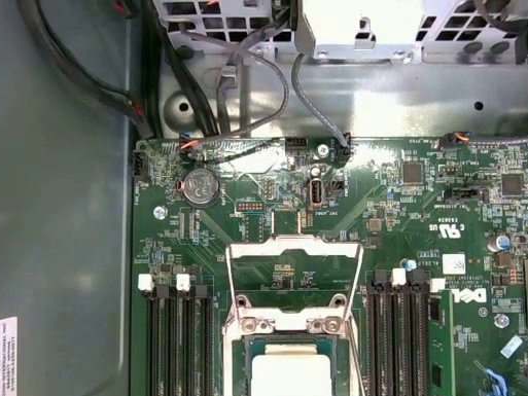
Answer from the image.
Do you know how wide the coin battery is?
0.022m
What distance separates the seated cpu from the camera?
0.219m
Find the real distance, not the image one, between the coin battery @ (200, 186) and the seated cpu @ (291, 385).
0.121m
